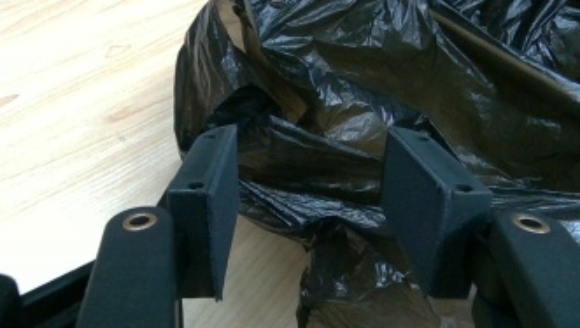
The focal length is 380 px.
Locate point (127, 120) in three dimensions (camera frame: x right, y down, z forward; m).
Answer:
(-0.108, -0.029, 0.246)

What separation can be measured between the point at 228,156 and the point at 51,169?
0.177m

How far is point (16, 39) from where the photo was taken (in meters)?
0.269

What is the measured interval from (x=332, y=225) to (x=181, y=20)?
0.253m

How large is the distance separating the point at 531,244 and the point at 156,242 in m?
0.063

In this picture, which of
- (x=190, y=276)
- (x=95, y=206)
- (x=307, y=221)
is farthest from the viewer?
(x=95, y=206)

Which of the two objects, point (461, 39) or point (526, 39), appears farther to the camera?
point (526, 39)

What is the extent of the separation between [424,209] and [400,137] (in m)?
0.022

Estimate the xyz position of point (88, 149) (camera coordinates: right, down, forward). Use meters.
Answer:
(-0.124, -0.009, 0.229)

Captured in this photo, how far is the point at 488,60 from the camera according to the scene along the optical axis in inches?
5.62

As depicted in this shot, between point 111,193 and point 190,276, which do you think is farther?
point 111,193

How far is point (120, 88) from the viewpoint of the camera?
260 millimetres

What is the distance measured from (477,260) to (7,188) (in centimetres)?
23.4

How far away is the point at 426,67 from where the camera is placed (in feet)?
0.497

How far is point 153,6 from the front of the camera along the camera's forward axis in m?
0.317

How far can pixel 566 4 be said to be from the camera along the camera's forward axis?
193 mm

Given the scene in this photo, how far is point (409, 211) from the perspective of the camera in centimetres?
9.1

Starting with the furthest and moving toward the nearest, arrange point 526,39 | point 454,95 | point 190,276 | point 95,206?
point 95,206 > point 526,39 > point 454,95 > point 190,276

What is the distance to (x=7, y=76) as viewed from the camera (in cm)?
24.9

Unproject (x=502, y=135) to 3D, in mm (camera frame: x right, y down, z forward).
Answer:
(85, -11, 154)

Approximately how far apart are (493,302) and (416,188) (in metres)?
0.027

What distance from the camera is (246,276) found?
0.204 m

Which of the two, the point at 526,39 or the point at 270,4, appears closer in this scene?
the point at 270,4
